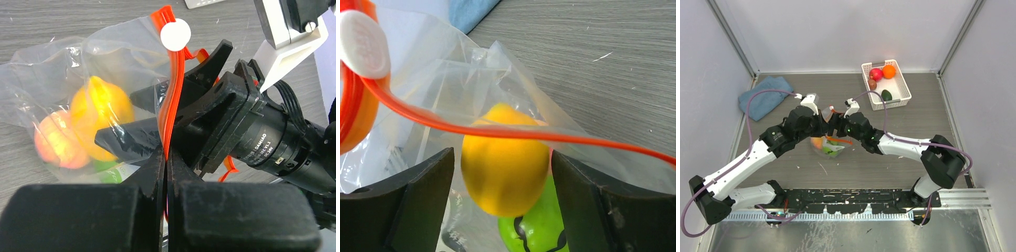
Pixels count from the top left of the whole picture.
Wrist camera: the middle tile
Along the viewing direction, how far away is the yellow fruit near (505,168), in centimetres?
Maybe 13.0 cm.
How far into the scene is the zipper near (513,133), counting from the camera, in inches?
Roughly 5.2 in from the viewpoint.
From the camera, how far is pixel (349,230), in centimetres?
About 5.5 cm.
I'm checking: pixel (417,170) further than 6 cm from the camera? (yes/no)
Yes.
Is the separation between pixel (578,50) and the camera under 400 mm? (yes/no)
Yes.
